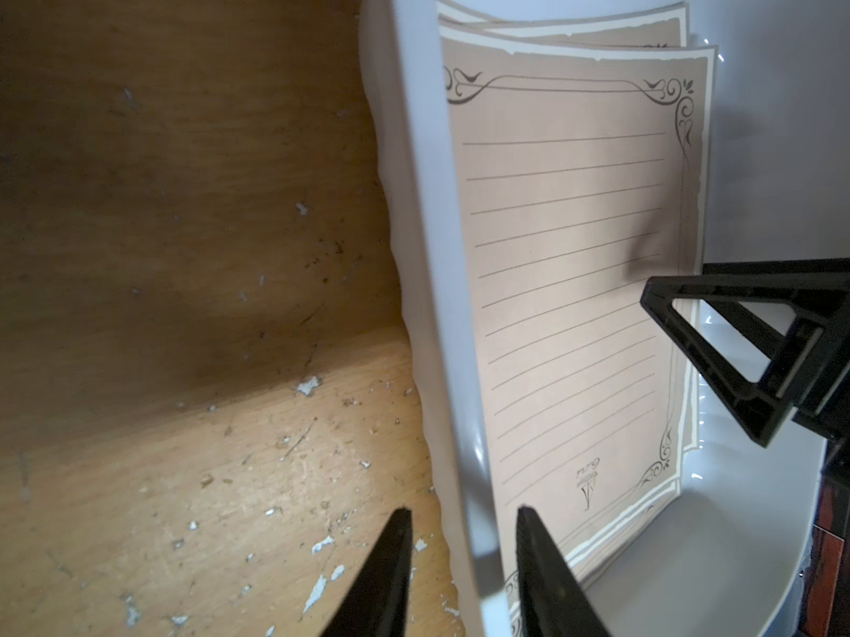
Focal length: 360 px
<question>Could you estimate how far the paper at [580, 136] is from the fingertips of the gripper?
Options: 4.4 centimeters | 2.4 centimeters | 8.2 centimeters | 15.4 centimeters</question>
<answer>15.4 centimeters</answer>
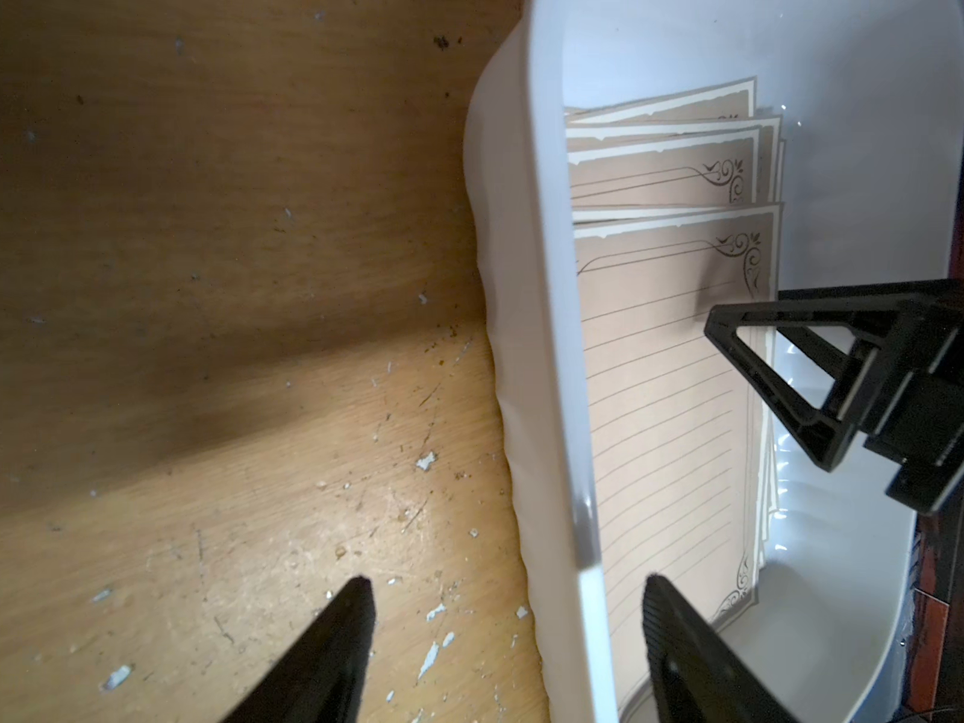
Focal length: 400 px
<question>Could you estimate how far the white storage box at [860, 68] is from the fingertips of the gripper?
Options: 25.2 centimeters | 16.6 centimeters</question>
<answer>25.2 centimeters</answer>
